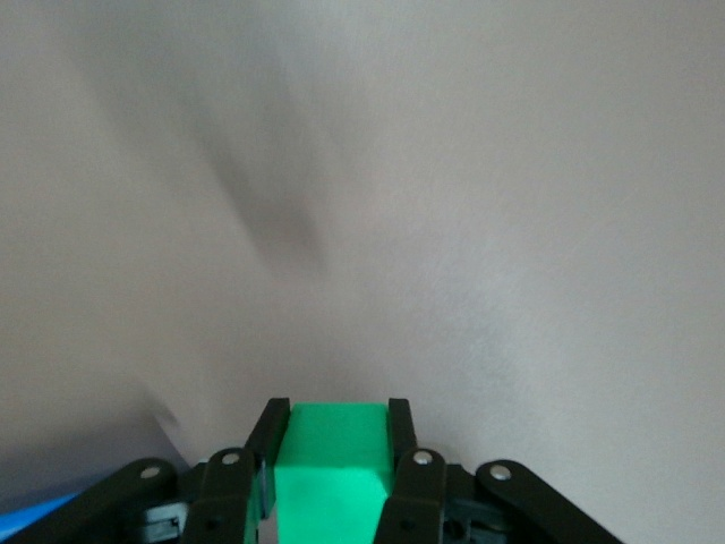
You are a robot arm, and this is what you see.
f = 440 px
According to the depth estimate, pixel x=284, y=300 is 27 centimetres from the camera.
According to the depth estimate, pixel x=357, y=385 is 29 centimetres from the camera.
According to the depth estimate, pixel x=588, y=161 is 24 centimetres from the camera.
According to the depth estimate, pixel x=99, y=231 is 26 centimetres from the camera.
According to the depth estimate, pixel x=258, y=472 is 12 centimetres from the camera.
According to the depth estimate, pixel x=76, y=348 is 28 centimetres from the camera.
